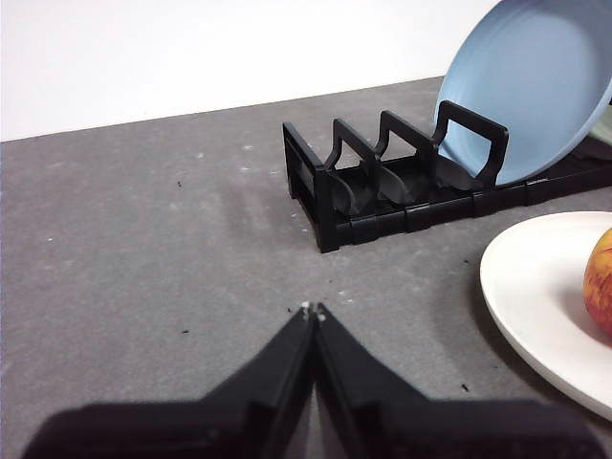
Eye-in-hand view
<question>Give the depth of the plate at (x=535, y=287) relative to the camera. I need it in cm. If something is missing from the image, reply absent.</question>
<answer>30.7 cm</answer>
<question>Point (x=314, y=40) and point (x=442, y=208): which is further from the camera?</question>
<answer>Point (x=314, y=40)</answer>
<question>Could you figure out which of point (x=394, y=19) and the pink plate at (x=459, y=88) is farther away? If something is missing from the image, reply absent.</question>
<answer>absent</answer>
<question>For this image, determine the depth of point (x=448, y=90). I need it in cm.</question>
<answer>48.2 cm</answer>
